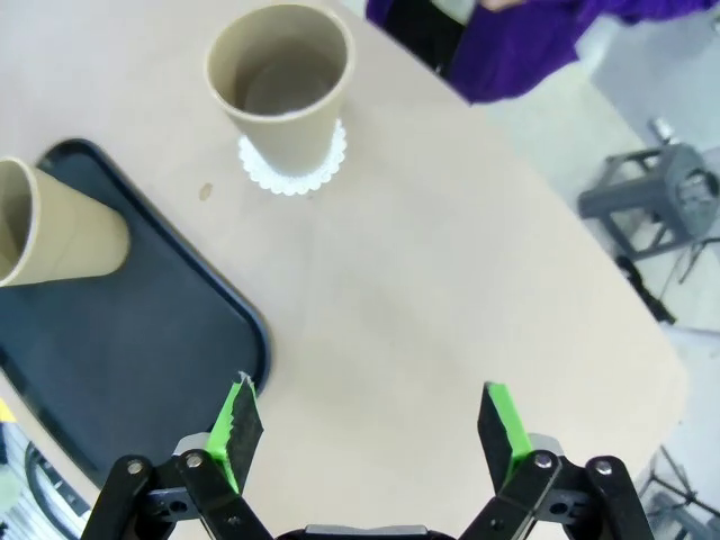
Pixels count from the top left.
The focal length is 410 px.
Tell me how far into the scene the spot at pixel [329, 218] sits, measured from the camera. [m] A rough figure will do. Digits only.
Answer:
0.36
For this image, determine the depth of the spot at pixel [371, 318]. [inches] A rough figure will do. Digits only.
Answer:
14
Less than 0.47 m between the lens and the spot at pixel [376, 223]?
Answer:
Yes
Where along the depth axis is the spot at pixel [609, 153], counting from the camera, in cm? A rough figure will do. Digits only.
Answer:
139
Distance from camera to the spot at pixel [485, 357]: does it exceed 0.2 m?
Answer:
Yes
